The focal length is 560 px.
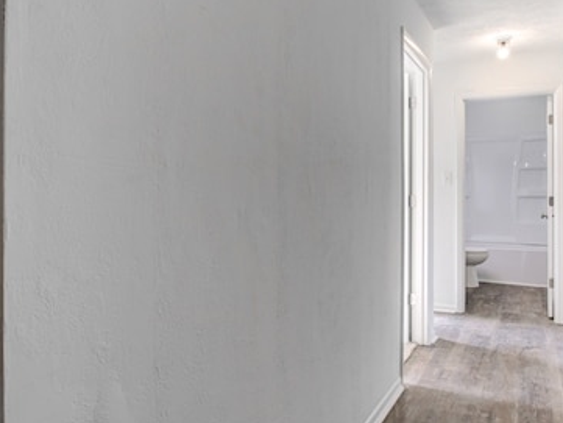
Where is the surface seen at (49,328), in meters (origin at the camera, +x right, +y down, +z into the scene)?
(-0.34, 0.17, 0.83)

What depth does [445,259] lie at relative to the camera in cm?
504

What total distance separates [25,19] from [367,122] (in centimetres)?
186

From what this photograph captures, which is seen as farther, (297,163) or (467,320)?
(467,320)

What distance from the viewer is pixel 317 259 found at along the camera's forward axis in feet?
6.17

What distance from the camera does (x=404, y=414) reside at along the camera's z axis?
2.84 metres

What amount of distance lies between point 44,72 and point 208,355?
2.31 ft

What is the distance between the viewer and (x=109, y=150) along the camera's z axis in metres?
0.94

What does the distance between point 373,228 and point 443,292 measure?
281cm

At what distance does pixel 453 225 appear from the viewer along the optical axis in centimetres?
502

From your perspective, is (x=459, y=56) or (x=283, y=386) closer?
(x=283, y=386)

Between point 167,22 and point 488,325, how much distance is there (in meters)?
4.27

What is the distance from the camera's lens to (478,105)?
7206mm

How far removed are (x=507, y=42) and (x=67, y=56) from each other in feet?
13.7

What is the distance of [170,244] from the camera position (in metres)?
1.11

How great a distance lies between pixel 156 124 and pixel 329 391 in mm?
1338

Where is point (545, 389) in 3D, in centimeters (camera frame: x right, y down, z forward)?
(146, 99, 318)

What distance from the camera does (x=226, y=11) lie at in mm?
1307

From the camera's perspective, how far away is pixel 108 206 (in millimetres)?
944

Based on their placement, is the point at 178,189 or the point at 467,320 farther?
the point at 467,320

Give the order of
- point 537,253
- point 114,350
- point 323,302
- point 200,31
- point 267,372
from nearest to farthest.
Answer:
point 114,350
point 200,31
point 267,372
point 323,302
point 537,253

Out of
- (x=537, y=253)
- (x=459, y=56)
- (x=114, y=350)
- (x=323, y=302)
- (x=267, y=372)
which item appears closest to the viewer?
(x=114, y=350)

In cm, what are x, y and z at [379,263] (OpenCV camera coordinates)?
(47, 25, 274)
